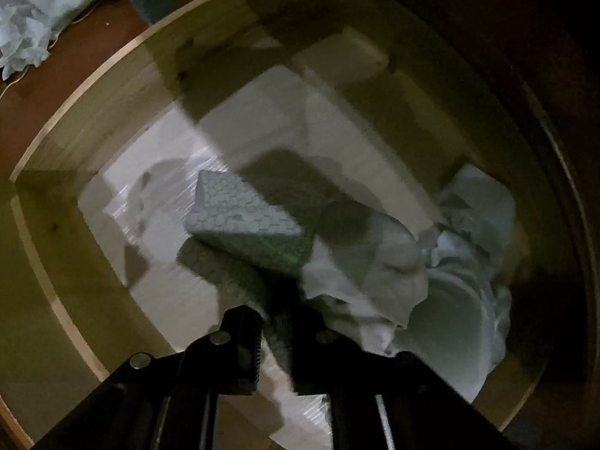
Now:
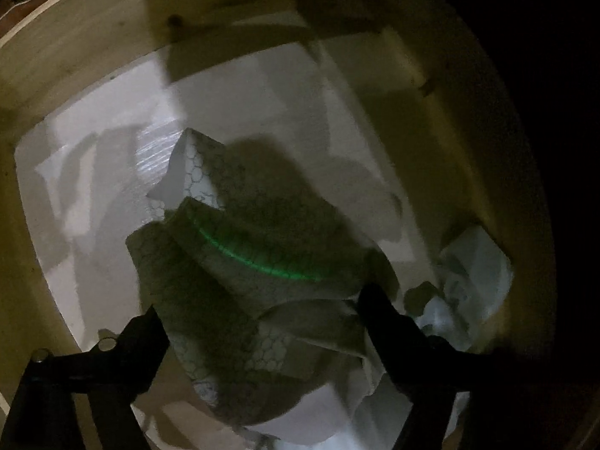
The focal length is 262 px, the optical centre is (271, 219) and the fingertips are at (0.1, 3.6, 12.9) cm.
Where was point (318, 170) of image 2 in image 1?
[320, 158]
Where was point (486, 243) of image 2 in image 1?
[480, 177]
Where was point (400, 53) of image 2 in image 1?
[363, 43]
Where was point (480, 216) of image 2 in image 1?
[468, 156]
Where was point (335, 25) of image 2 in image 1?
[304, 38]
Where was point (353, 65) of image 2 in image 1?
[328, 67]
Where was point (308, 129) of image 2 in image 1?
[305, 129]
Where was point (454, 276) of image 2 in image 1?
[459, 211]
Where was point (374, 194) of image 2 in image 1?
[371, 163]
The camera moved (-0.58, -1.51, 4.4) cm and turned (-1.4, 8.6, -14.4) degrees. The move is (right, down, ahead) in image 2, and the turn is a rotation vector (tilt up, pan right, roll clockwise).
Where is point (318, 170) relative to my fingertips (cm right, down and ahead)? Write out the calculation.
Match in image 1: (320, 158)
Lens distortion: too large to triangulate
Depth by eye ≈ 13.9 cm
Right of the camera = (x − centre x) × depth ÷ focal length = (318 − 271) × 13.9 ÷ 262 = 2.5 cm
Down from the camera = (y − centre y) × depth ÷ focal length = (170 − 219) × 13.9 ÷ 262 = -2.6 cm
Offset = (right, down, depth) − fingertips = (2.5, -2.6, 13.9) − (0.1, 3.6, 12.9) = (2.4, -6.2, 1.0) cm
Between the fingers? no
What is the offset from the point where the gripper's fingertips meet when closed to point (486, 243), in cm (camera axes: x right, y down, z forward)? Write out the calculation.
Match in image 1: (480, 177)
Lens distortion: large, but it mostly cancels out here
With the camera's turn undone = (480, 177) rotated by (1.4, -8.6, 14.4) degrees = (427, 219)
Shift in x = 427 − 486 = -59 px
Pixels from centre = 427 − 271 = 156 px
Depth = (focal length × move right − pixels from centre × move ahead) ÷ shift = (262 × (-0.58) − 156 × 4.4) ÷ (-59) = (-151.96 − 686.4) ÷ (-59) = -838.36 ÷ (-59) = 14.2 cm
Right of the camera ≈ 15.6 cm
Down from the camera ≈ 1.7 cm
Offset = (right, down, depth) − fingertips = (15.6, 1.7, 14.2) − (0.1, 3.6, 12.9) = (15.5, -1.9, 1.3) cm
Between the fingers? no
